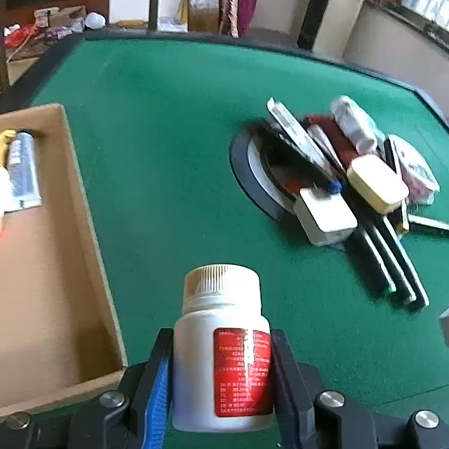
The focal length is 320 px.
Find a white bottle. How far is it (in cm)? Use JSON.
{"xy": [221, 380], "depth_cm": 9.0}
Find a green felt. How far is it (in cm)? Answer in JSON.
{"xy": [155, 112], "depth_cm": 37.0}
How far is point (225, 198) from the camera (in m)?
0.301
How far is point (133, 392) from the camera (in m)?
0.082
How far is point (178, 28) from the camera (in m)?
1.555
